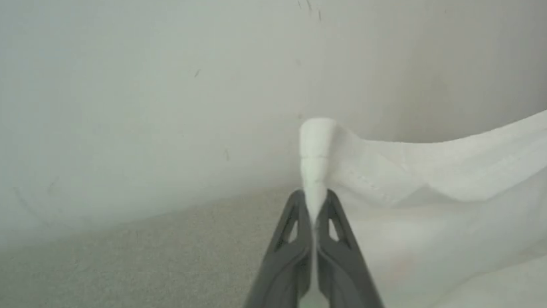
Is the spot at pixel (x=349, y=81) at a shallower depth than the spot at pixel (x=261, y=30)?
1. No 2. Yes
1
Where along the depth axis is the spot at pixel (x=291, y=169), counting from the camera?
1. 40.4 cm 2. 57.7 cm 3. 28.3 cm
2
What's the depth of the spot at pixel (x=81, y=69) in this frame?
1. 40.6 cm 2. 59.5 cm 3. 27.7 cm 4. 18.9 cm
1
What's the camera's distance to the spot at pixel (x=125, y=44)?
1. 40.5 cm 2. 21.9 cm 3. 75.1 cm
1
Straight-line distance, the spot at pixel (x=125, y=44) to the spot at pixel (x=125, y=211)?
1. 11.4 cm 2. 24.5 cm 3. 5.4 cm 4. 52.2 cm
2
